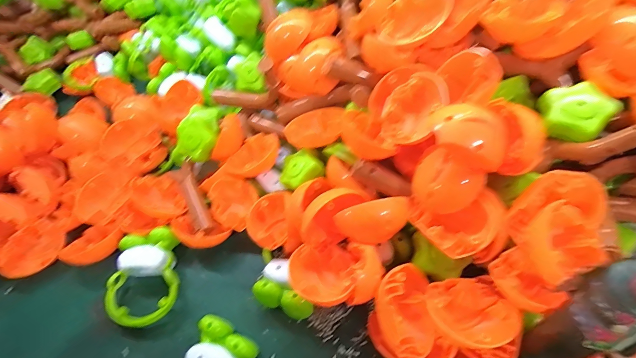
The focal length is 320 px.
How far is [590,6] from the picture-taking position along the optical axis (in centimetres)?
33.8

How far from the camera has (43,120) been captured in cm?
51.5

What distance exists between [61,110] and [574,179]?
883mm

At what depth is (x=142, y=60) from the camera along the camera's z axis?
26.19 inches

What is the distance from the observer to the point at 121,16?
71.8cm

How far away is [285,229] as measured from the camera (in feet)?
1.538

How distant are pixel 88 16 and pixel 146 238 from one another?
598mm

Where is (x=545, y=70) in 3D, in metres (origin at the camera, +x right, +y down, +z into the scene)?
(0.276, -0.132, 0.386)

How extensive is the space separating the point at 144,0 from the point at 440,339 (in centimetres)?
84.5

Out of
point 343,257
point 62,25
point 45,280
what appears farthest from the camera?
point 62,25

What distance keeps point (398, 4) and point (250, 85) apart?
267 mm

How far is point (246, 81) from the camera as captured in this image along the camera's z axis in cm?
54.5

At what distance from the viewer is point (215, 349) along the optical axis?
382 millimetres

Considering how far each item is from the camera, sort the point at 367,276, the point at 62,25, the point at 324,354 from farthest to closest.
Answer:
the point at 62,25
the point at 324,354
the point at 367,276

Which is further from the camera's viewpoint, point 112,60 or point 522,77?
point 112,60

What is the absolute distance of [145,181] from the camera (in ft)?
1.639

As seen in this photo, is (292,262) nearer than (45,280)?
Yes

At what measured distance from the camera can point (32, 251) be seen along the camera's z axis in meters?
0.490

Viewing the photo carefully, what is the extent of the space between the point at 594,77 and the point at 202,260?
570mm

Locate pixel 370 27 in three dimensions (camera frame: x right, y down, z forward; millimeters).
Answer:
(70, -204, 429)

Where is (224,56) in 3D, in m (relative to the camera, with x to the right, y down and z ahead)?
(-0.179, -0.234, 0.607)

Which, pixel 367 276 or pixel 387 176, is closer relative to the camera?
pixel 367 276

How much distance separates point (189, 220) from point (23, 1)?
2.036 feet
